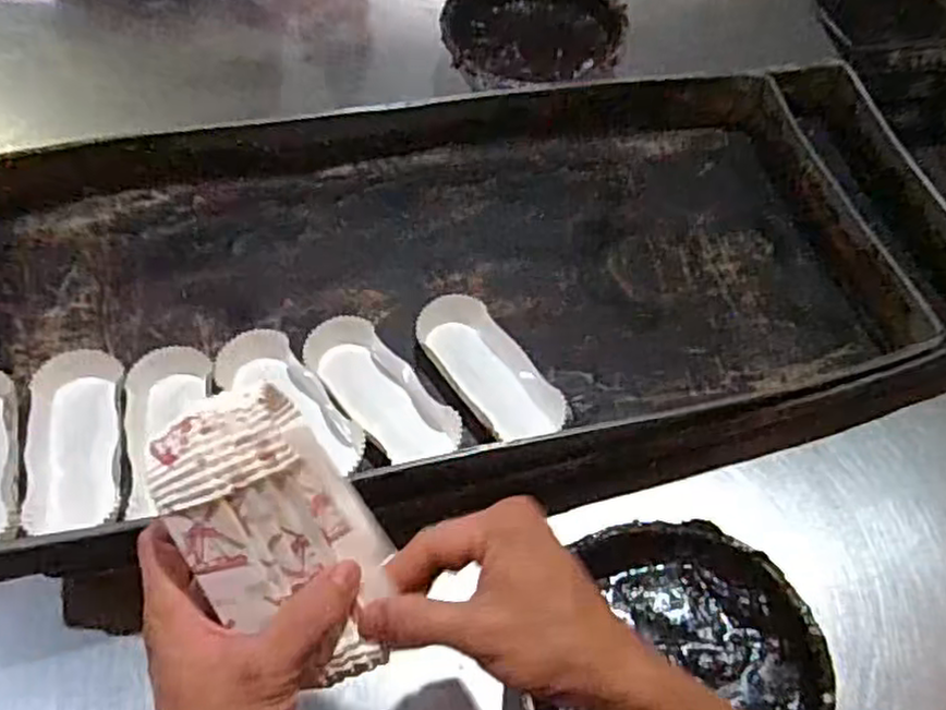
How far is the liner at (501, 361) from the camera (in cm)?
61.5
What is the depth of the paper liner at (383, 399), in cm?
61.4
